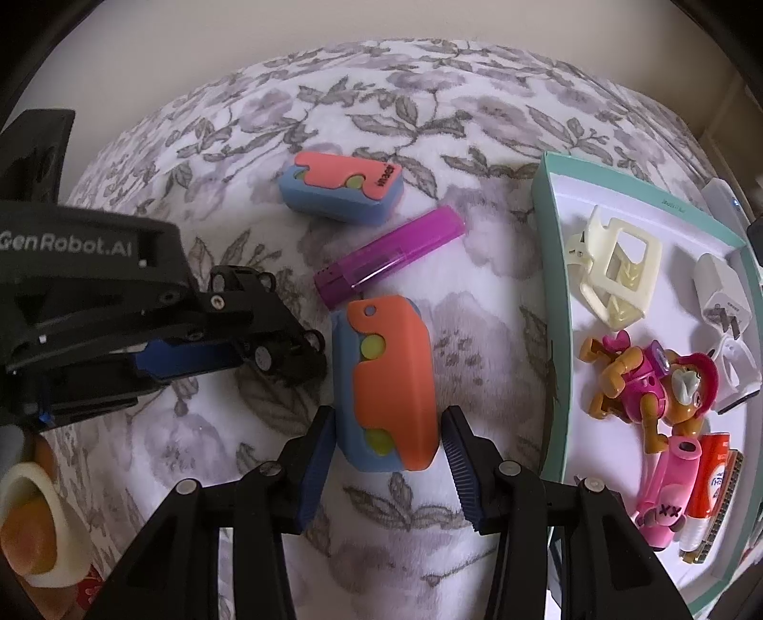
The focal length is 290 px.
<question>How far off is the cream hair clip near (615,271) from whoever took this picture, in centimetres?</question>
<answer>Estimated at 12.7 cm.</answer>
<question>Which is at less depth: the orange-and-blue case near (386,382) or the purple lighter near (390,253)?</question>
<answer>The orange-and-blue case, by the look of it.</answer>
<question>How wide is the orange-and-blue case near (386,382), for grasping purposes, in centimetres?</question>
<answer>Maybe 4.0 cm.</answer>
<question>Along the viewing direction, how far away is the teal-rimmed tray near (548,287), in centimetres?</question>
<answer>About 12.6 cm from the camera.</answer>
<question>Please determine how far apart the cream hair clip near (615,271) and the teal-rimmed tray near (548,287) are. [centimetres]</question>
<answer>I get 5.3 cm.</answer>
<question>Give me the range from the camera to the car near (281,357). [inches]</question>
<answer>4.4 in from the camera.</answer>
